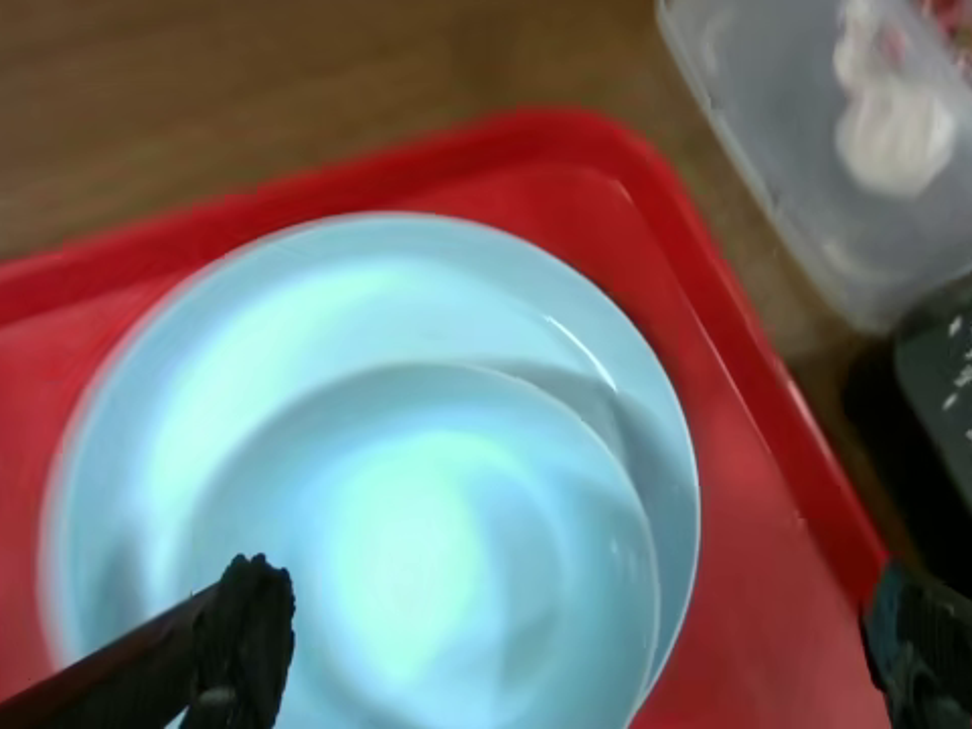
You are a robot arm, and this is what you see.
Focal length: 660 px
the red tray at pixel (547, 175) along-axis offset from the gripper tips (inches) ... 7.7
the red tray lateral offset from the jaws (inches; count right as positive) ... -0.5
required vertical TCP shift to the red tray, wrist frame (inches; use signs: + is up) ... 1.0
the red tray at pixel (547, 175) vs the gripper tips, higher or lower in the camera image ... higher
